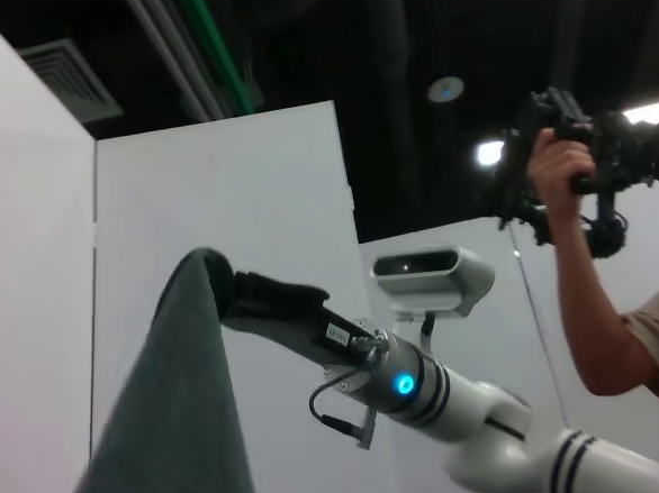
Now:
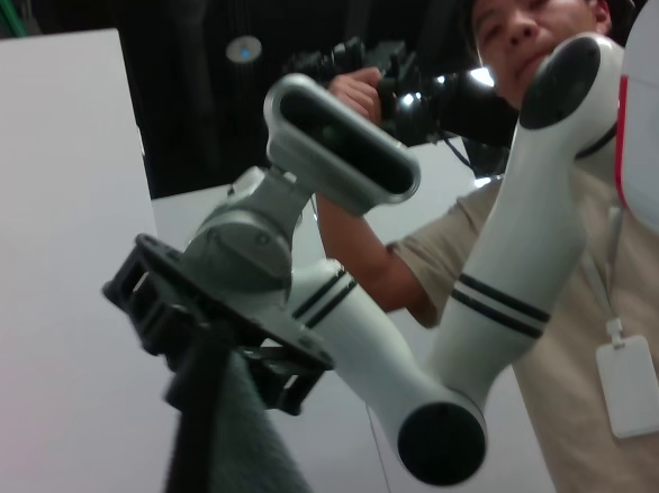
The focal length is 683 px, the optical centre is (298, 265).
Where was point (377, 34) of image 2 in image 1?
[588, 59]
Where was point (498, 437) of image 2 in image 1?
out of view
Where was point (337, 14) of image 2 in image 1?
[544, 44]
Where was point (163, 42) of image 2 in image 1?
[367, 91]
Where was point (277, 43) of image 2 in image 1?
[480, 77]
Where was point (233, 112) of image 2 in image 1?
[435, 150]
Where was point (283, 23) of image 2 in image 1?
[486, 59]
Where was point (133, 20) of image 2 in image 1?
[339, 74]
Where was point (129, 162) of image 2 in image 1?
[343, 221]
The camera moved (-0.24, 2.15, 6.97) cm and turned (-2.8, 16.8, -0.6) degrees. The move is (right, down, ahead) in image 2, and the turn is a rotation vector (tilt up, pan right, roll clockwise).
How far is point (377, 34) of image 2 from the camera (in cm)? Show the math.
Match in image 1: (588, 59)
Lens distortion: small
Without the rotation = (588, 59) rotated by (2.8, -16.8, 0.6) degrees = (377, 41)
Parallax in y = 41 − 34 = 7 px, too small to triangulate
Depth ≈ 417.5 cm
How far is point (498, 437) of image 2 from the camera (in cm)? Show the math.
Match in image 1: out of view, so can't triangulate
Depth ≈ 125.8 cm
